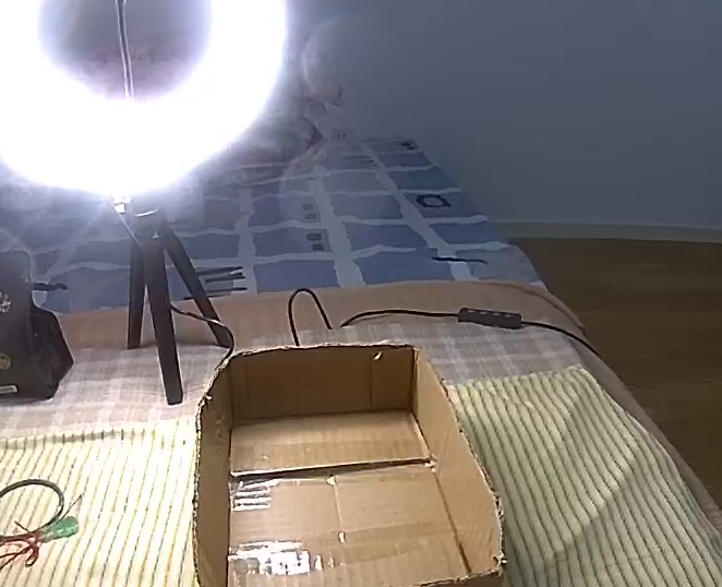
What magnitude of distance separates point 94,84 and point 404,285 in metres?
0.45

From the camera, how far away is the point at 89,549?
418 mm

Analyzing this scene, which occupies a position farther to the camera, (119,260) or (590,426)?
(119,260)

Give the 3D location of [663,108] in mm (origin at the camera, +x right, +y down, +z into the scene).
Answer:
(941, -608, 1908)

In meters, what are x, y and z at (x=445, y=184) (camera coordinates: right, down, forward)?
(0.174, -0.226, 1.371)

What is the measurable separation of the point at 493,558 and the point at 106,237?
92.5 centimetres

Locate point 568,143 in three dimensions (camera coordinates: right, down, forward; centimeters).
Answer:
(62.3, -46.6, 193.4)

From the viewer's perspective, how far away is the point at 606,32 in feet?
5.91

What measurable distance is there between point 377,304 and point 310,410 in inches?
9.70

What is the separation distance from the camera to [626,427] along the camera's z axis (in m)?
0.54

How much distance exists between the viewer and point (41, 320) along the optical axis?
60.2 centimetres

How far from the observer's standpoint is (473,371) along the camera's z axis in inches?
25.29

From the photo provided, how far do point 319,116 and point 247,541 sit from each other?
1.05 meters

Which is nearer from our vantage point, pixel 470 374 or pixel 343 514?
pixel 343 514

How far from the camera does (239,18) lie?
52.7 centimetres

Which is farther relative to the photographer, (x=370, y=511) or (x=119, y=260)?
(x=119, y=260)

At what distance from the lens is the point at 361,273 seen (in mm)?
909

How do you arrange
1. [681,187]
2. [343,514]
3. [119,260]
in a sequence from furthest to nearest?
[681,187]
[119,260]
[343,514]

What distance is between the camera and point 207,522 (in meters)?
0.38

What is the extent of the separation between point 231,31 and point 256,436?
0.34 meters

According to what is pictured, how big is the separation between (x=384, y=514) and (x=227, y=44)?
0.40m

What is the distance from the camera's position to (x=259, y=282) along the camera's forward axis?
2.926ft

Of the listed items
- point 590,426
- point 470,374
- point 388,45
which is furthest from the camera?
point 388,45
